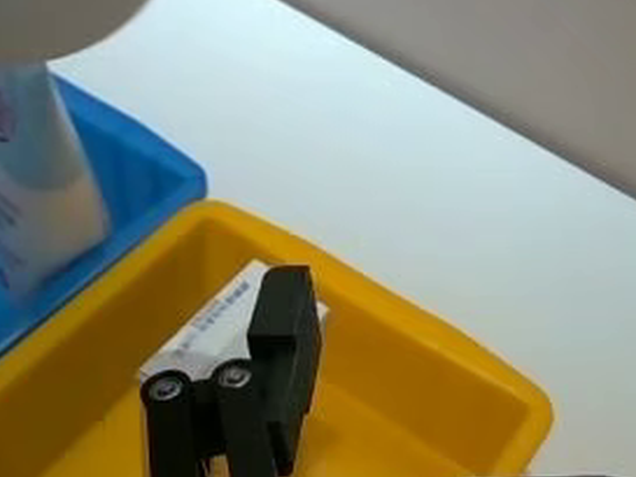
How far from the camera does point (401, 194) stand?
19.85 inches

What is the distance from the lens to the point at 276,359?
16.7 cm

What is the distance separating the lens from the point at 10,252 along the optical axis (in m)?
0.389

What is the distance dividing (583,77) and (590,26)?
0.108 feet

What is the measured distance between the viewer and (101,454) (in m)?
0.401

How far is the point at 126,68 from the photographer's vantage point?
572mm

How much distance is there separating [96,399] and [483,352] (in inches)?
6.36

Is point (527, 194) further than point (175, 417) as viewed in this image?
Yes

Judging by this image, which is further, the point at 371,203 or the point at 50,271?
the point at 371,203

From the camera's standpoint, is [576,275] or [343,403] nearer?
[343,403]

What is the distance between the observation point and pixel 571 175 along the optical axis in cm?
51.5

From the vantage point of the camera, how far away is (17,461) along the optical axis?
37.7cm

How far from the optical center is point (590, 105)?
0.497 meters

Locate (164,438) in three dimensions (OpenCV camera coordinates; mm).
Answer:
(-24, 32, 153)

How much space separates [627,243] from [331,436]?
0.198 meters

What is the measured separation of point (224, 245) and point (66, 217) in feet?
0.217

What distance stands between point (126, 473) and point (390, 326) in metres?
0.125

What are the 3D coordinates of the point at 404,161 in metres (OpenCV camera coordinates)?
(0.050, -0.044, 0.520)

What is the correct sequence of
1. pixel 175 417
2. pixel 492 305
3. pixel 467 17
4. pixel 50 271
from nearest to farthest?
pixel 175 417, pixel 50 271, pixel 492 305, pixel 467 17

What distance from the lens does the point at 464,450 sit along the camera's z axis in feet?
1.268

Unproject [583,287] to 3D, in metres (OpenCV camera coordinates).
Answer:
(0.139, 0.026, 0.466)

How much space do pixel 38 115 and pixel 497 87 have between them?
11.68 inches

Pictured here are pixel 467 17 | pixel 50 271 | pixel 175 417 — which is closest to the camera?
pixel 175 417
